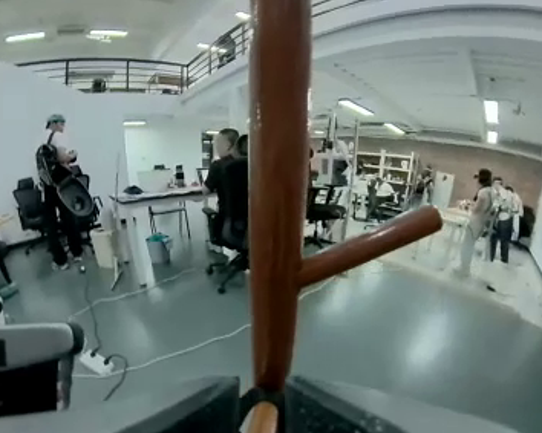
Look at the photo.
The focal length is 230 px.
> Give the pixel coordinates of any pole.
column 279, row 135
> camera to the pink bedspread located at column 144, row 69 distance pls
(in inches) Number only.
not visible
